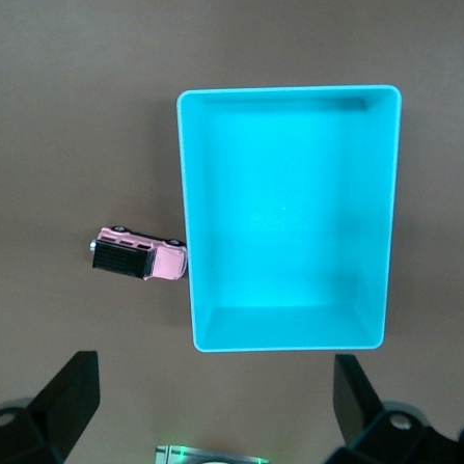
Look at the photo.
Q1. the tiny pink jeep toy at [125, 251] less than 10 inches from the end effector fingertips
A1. no

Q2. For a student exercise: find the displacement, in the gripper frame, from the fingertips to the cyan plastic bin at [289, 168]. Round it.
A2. 3 inches to the right, 3 inches up, 15 inches forward

